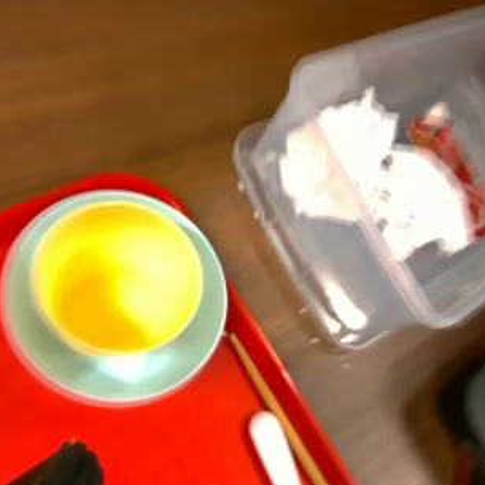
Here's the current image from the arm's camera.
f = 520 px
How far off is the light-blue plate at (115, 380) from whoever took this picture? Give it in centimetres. About 26.5 centimetres from the camera.
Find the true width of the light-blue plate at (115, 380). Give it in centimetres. 11.5 centimetres, roughly.
